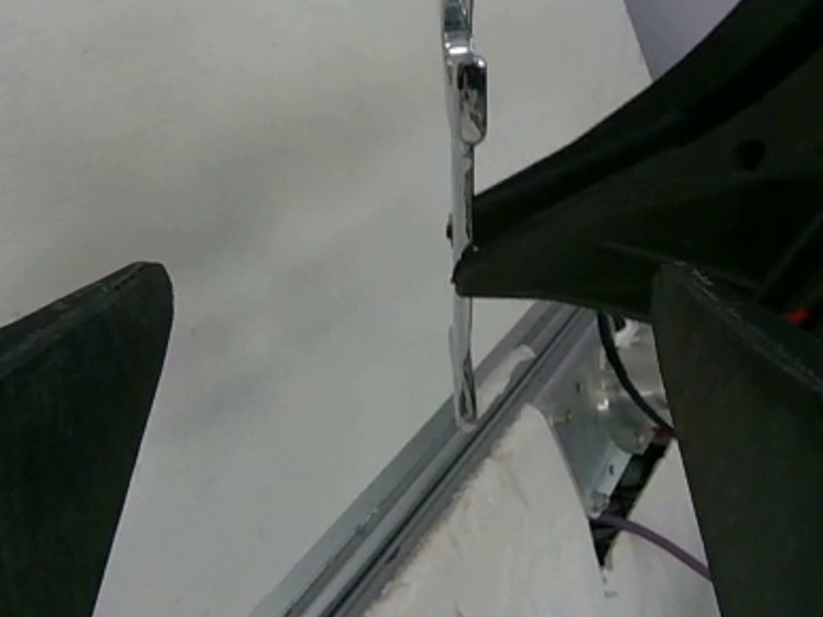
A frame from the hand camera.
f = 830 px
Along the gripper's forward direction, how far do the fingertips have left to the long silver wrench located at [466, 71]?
Around 4.5 cm to go.

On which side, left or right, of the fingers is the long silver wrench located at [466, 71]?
Right.

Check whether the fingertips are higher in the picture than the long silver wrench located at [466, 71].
No.

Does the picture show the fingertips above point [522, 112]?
No.

